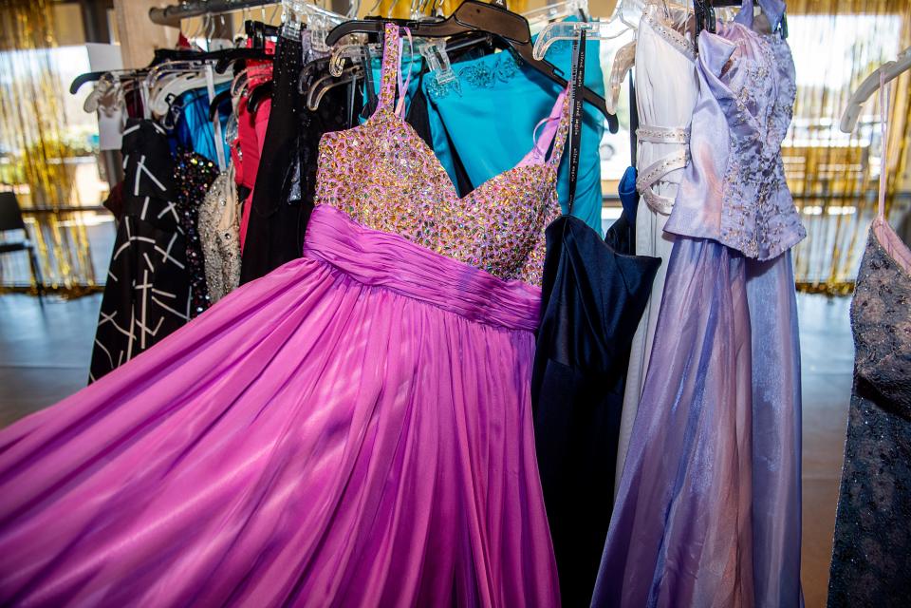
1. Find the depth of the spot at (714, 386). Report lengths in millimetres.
Maybe 884 millimetres.
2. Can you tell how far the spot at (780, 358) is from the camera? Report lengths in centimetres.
Its depth is about 96.3 centimetres.
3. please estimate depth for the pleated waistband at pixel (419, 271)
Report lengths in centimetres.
The camera is 97.9 centimetres from the pleated waistband at pixel (419, 271).
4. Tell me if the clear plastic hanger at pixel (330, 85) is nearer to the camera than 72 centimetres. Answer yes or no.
no
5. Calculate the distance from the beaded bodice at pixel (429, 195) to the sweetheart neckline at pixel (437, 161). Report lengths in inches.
Just about 2.5 inches.
